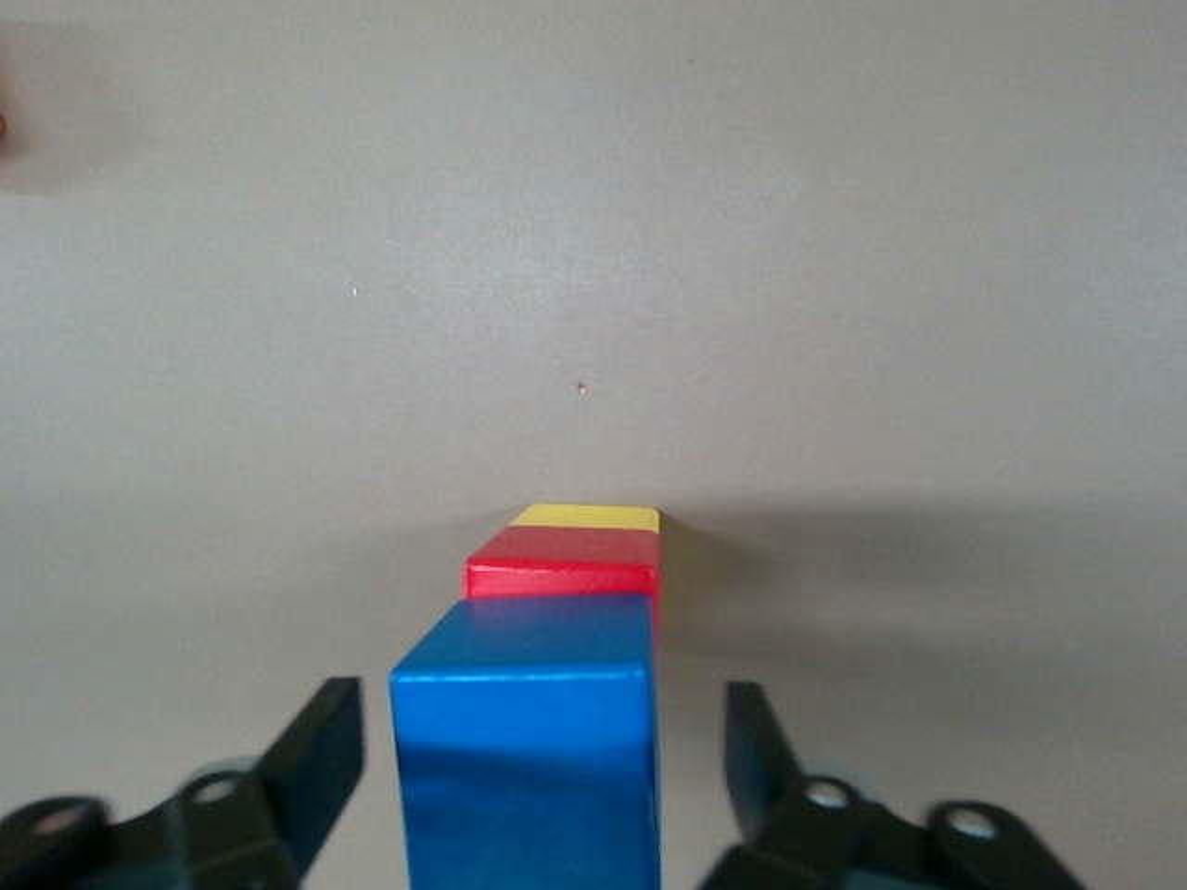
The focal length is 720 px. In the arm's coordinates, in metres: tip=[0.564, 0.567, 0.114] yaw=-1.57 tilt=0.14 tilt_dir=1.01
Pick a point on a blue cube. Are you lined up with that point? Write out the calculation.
Blue cube: pixel (529, 742)
Spot straight below the gripper: (550, 709)
Error right in the picture ≈ 0.002 m
Error up in the picture ≈ 0.006 m, ignoring height (the point only appears below the landing spot because of the viewpoint)
Picture right, in the arm's axes = (cos(yaw), sin(yaw)) = (cos(-1.57), sin(-1.57)) = (0.001, -1.000)
Picture up, in the arm's axes = (-sin(yaw), cos(yaw)) = (1.000, 0.001)
Move = error right × picture right + error up × picture up = 0.002 × (0.001, -1.000) + 0.006 × (1.000, 0.001) = (0.006, -0.002) m
New position = tip + move = (0.564, 0.567) + (0.006, -0.002) = (0.570, 0.565) m
Length of the move = √(0.006² + (-0.002)²) = 0.006 m
Lined up (within 0.02 m)? 0.006 < 0.02, so yes
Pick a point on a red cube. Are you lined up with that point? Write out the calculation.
Red cube: pixel (562, 557)
Spot straight below the gripper: (550, 709)
Error right in the picture ≈ 0.000 m
Error up in the picture ≈ 0.030 m
Picture right, in the arm's axes = (cos(yaw), sin(yaw)) = (cos(-1.57), sin(-1.57)) = (0.001, -1.000)
Picture up, in the arm's axes = (-sin(yaw), cos(yaw)) = (1.000, 0.001)
Move = error right × picture right + error up × picture up = 0.000 × (0.001, -1.000) + 0.030 × (1.000, 0.001) = (0.030, 0.000) m
New position = tip + move = (0.564, 0.567) + (0.030, 0.000) = (0.594, 0.567) m
Length of the move = √(0.030² + 0.000²) = 0.030 m
Lined up (within 0.02 m)? 0.030 ≥ 0.02, so no
